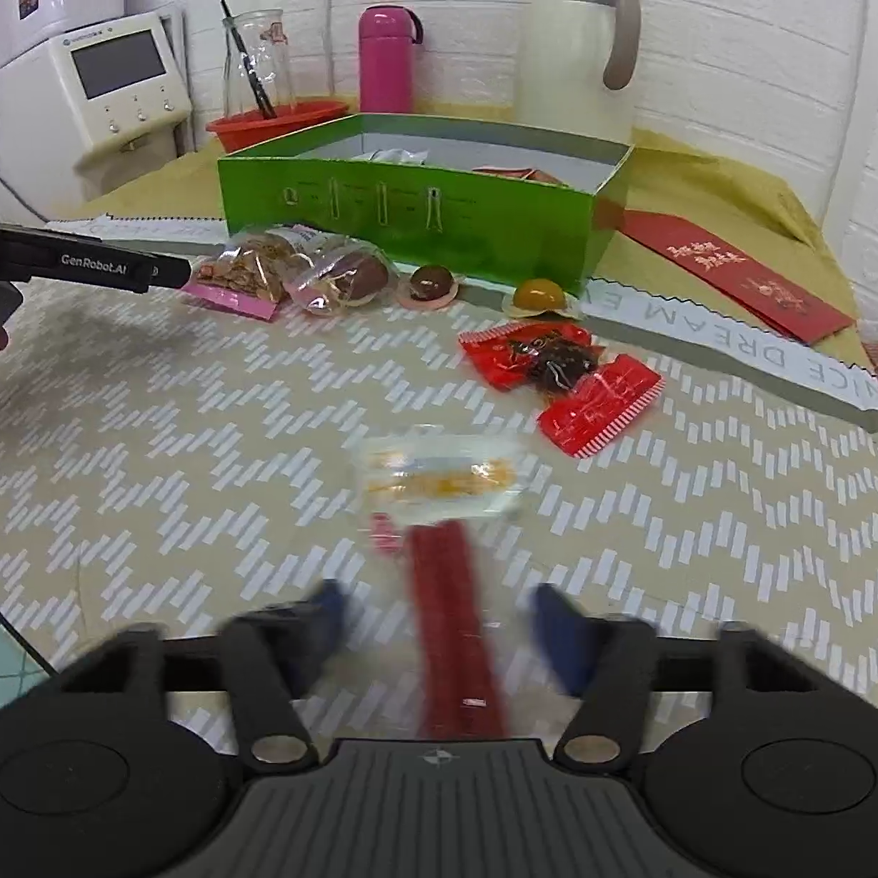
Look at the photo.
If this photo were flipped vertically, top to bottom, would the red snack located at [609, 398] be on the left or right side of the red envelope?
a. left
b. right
a

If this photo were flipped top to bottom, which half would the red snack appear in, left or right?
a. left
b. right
b

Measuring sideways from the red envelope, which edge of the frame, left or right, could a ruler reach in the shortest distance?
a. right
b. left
a

